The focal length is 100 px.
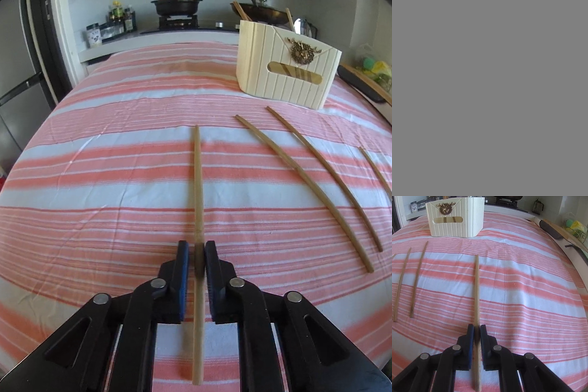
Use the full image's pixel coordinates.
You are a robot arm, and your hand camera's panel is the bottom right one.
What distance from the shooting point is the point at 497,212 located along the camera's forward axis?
1.793 ft

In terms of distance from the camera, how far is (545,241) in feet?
1.147

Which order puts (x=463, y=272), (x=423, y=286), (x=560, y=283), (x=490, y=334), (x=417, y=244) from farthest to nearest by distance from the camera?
(x=417, y=244) > (x=560, y=283) > (x=463, y=272) > (x=423, y=286) > (x=490, y=334)

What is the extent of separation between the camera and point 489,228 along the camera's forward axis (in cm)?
31.8

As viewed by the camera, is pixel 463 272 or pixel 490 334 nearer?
pixel 490 334

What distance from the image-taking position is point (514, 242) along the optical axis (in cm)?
27.5

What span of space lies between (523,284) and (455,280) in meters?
0.119

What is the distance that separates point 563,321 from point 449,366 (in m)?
0.187

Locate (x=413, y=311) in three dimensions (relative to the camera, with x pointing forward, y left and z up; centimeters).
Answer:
(12.1, 11.1, -2.4)

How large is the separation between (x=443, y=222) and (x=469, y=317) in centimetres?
27.2

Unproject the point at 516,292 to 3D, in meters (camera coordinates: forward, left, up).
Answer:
(0.165, -0.044, 0.002)

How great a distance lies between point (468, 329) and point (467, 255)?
165 mm

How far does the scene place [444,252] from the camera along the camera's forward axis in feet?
0.687

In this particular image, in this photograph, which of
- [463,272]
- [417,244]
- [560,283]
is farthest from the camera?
[417,244]

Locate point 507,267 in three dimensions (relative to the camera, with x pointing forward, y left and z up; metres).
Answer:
(0.200, -0.034, 0.052)

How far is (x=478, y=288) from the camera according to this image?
0.528 ft

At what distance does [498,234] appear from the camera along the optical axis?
0.292m

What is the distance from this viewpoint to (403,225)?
48.7 centimetres

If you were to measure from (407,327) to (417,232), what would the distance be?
1.286 feet

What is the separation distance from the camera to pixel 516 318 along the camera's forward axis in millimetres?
139

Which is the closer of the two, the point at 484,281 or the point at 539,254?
the point at 484,281

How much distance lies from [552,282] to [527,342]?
0.146 meters

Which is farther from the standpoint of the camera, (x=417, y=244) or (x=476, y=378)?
(x=417, y=244)
